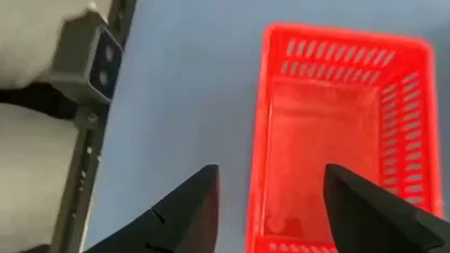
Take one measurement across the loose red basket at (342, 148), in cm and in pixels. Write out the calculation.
Physical size: about 11.3 cm
Edges: (252, 146), (437, 161)
Size in the image = sqrt((437 - 252)^2 + (161 - 146)^2) = 186 px
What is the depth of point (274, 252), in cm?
21.8
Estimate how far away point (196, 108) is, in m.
0.27
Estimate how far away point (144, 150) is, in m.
0.25
